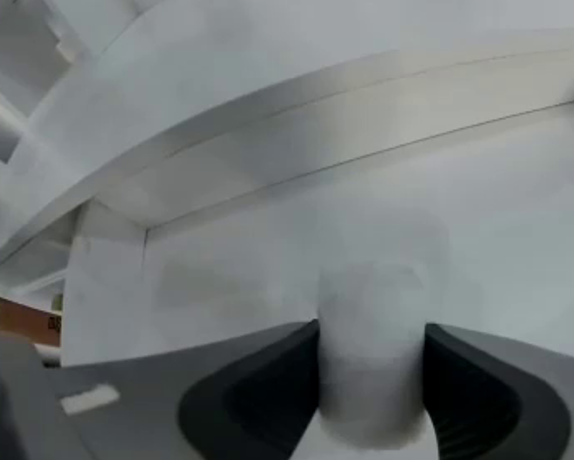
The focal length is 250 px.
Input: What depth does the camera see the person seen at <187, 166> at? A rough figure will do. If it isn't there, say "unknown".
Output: unknown
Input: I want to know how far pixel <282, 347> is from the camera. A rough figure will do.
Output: 8 centimetres or so.
